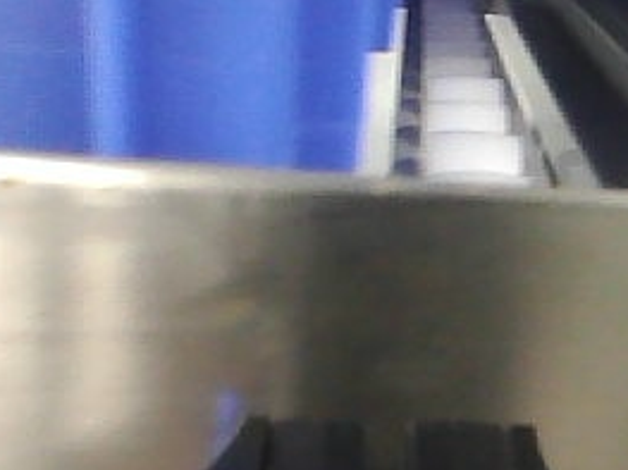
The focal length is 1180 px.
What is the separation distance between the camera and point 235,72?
0.16 metres

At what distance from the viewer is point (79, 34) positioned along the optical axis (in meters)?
0.16

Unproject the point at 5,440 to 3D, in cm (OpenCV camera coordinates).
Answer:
(-4.1, 2.7, 15.8)

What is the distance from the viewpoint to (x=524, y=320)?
15.0cm

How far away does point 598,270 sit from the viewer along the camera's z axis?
0.487 ft

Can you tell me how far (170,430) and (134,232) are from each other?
0.091 feet

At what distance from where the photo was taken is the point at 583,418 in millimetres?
154

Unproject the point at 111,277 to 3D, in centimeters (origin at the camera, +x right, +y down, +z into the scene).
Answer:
(-2.5, 0.5, 14.8)

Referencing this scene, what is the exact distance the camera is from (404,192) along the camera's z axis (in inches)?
5.68

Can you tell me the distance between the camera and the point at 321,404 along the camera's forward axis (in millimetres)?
152

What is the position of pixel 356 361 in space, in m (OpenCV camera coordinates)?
(0.006, 0.016, 0.150)

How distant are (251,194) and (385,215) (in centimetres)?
1.7

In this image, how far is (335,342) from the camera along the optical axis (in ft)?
0.49

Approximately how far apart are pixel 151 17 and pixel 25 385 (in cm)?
5.0

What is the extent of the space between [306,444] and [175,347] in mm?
40

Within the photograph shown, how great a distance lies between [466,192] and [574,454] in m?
0.04

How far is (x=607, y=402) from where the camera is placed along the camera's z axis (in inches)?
6.05
